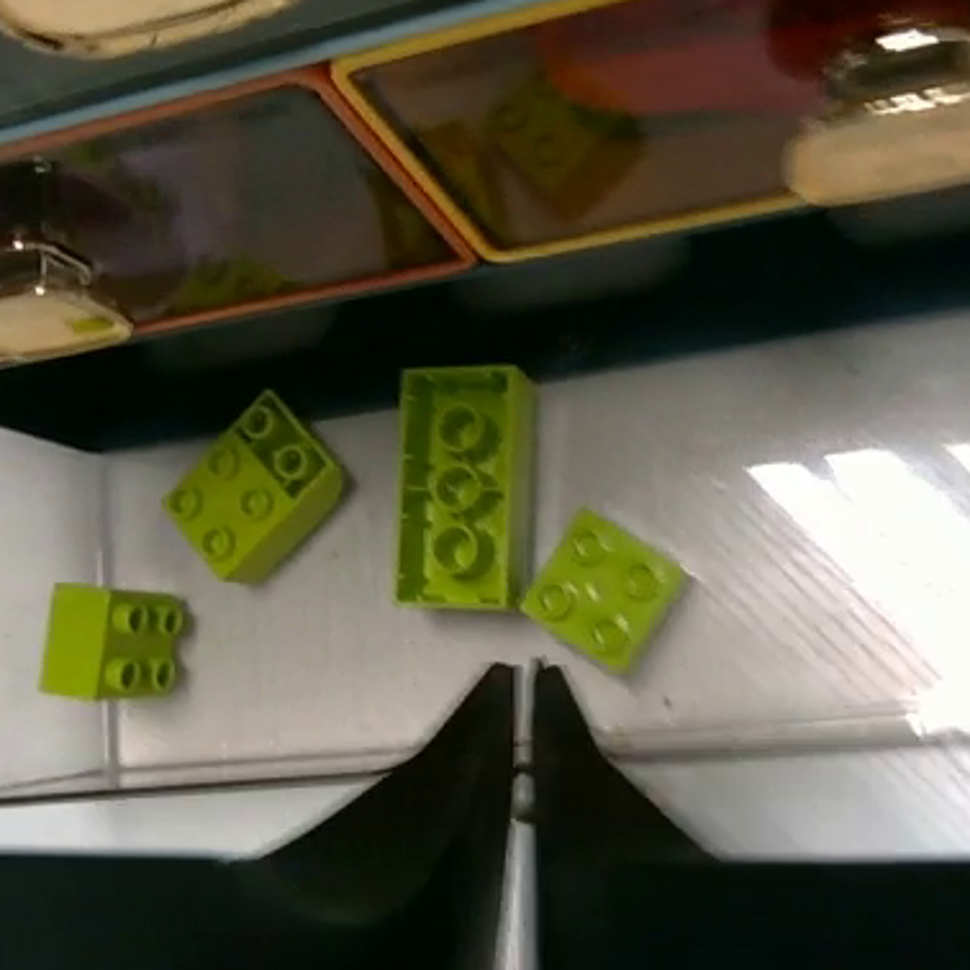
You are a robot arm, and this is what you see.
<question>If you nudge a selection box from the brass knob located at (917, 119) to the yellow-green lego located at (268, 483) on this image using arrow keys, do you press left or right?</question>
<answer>left</answer>
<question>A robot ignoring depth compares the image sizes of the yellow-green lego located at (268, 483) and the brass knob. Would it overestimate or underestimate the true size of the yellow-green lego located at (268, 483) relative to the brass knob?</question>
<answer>underestimate</answer>
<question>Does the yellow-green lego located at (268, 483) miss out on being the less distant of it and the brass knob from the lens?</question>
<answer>yes</answer>
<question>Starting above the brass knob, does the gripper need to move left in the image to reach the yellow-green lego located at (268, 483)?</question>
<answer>yes</answer>
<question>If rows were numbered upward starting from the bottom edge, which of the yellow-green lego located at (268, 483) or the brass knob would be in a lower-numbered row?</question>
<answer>the yellow-green lego</answer>
